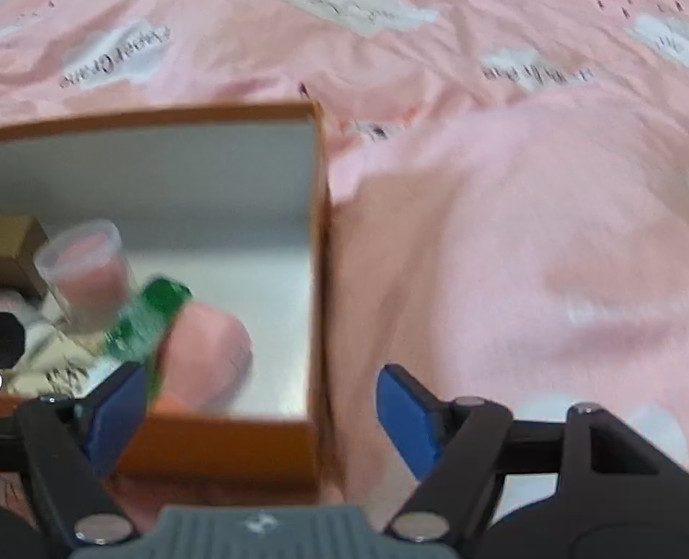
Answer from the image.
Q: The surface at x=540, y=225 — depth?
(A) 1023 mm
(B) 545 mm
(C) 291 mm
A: (C) 291 mm
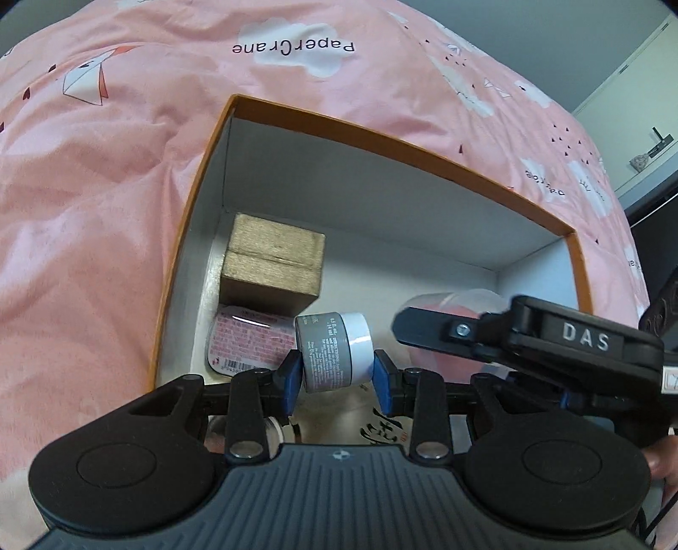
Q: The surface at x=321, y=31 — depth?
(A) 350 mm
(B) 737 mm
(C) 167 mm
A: (A) 350 mm
